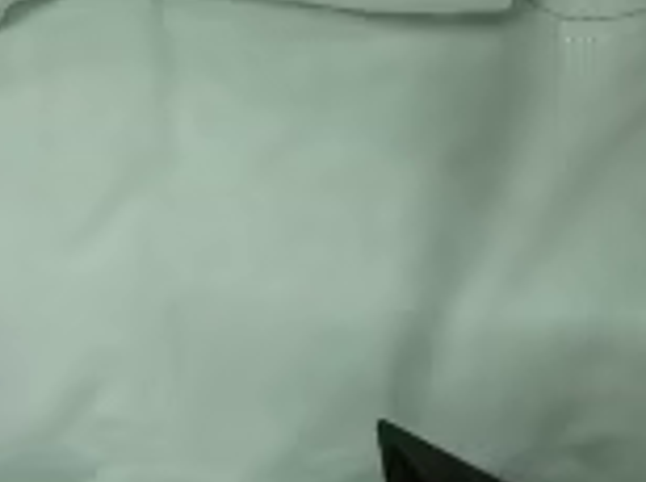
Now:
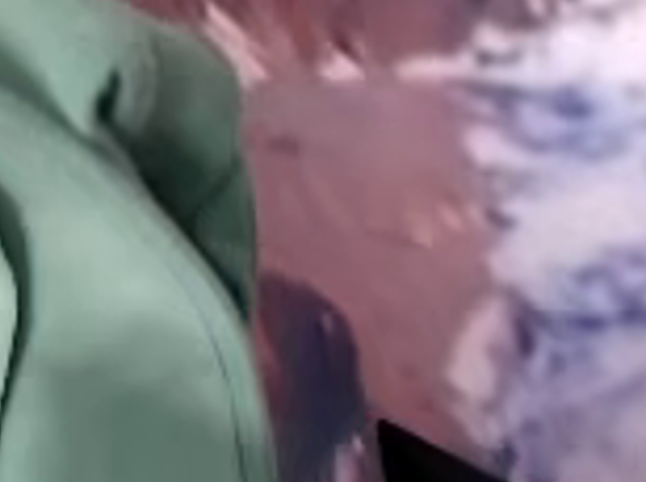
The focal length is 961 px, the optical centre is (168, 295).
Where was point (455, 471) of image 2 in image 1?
on the gripper
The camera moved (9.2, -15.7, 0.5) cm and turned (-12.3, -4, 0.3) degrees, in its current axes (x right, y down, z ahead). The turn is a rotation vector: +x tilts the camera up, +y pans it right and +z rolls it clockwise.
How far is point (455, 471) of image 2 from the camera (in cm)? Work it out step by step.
Match in image 1: it moves with the camera, so can't triangulate
Depth by eye ≈ 16.8 cm
